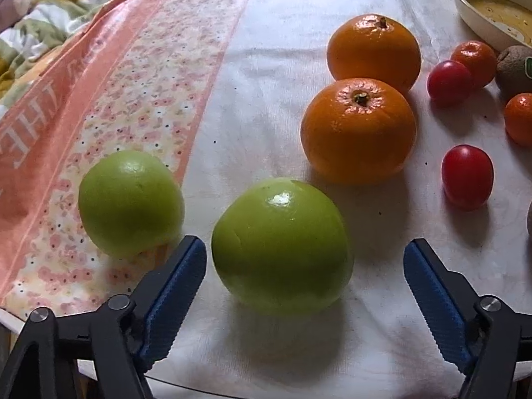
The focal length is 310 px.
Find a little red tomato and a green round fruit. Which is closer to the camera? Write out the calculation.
Little red tomato: pixel (466, 167), depth ≈ 14.2 cm
Green round fruit: pixel (281, 252), depth ≈ 9.4 cm
Compare the depths: 9.4 < 14.2
Closer: green round fruit
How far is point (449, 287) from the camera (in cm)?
7.8
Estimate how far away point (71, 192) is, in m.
0.16
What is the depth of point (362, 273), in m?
0.14
